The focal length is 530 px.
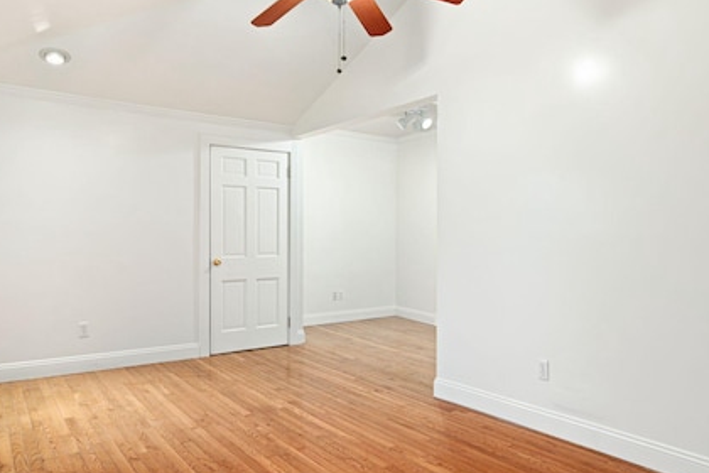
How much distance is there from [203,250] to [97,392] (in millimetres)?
1579

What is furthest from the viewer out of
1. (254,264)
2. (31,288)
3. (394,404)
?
(254,264)

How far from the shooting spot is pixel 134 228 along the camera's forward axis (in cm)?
507

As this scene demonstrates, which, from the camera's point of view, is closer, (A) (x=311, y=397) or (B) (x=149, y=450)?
(B) (x=149, y=450)

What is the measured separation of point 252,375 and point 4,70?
3047 millimetres

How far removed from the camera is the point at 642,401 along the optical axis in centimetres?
268

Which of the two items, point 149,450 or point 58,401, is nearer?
point 149,450

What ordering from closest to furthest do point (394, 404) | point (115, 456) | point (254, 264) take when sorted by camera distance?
point (115, 456) < point (394, 404) < point (254, 264)

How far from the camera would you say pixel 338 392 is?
4.12m

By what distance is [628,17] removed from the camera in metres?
2.67

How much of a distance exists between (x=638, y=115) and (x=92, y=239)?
4410 mm

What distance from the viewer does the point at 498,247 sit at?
3.43m

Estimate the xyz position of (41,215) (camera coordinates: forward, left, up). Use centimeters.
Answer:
(468, 256, 18)

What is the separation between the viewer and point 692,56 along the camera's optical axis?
7.96ft

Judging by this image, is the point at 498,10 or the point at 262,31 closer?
the point at 498,10

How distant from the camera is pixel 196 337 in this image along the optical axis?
212 inches

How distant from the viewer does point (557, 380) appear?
10.1 feet

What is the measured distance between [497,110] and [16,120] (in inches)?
151

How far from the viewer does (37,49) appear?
4.10 m

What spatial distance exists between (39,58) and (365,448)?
3673mm

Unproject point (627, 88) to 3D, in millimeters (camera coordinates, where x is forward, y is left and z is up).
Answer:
(2701, -1462, 791)

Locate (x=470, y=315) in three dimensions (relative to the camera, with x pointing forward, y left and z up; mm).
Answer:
(3653, -810, -543)

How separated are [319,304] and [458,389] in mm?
3444
